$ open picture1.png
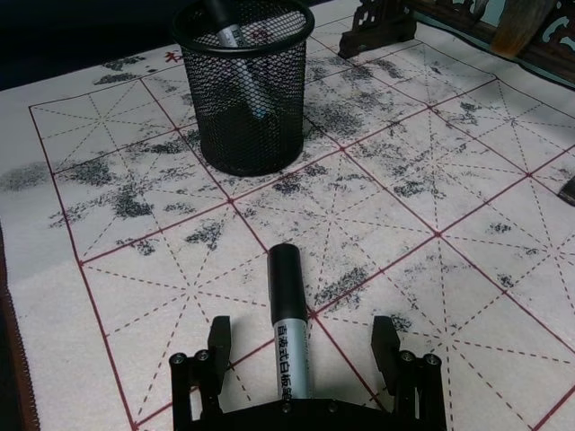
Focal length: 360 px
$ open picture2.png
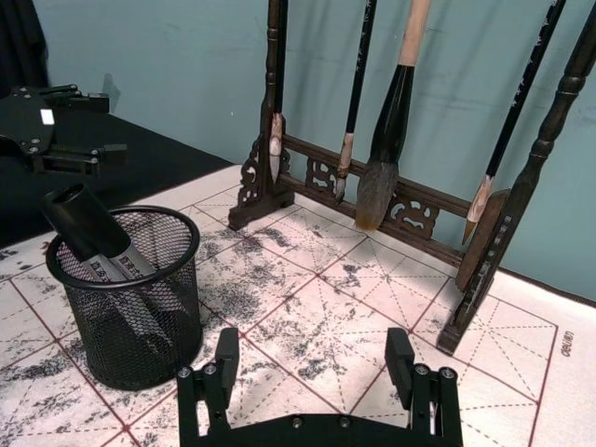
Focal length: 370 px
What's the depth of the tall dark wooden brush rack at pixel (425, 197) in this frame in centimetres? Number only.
30.8
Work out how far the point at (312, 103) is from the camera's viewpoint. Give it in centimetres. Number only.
47.3
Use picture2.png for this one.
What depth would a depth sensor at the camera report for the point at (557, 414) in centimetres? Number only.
25.4
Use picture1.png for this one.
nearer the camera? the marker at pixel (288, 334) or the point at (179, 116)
marker at pixel (288, 334)
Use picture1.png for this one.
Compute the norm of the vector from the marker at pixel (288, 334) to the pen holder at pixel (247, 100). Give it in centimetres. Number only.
13.9
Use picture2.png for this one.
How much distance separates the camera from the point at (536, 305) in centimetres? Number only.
34.9
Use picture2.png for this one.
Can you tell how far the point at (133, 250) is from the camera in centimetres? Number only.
23.2
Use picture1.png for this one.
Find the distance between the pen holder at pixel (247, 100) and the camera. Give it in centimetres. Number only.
21.7
